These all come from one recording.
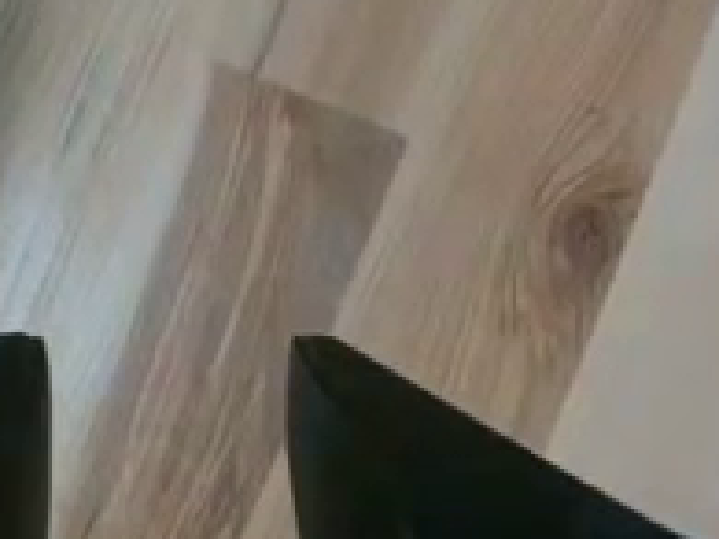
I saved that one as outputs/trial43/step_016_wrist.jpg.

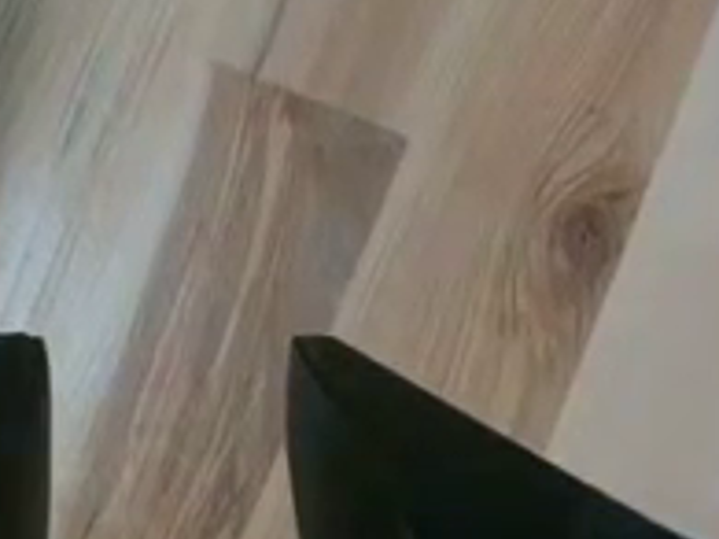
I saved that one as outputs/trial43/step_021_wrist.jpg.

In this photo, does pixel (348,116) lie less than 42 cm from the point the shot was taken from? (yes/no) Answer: Yes.
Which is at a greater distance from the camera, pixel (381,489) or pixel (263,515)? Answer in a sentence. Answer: Pixel (263,515) lies farther out.
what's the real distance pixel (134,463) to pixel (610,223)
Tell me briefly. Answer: 10.0 cm
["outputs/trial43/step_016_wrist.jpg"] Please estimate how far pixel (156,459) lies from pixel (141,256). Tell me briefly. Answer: Around 3.9 cm.
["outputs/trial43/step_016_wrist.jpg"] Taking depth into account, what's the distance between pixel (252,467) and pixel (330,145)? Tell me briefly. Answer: About 6.3 cm, straight-line.
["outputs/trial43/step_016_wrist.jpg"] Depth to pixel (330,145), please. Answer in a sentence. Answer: The depth is 23.8 cm.
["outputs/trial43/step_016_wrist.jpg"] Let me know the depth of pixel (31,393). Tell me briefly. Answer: 9.1 cm or so.
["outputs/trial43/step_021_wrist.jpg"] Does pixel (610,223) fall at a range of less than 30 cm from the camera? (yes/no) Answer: Yes.
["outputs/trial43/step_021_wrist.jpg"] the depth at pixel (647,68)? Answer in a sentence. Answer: It's about 24.6 cm away.
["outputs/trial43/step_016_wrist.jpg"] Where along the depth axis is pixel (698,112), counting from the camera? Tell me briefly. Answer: Depth: 24.6 cm.
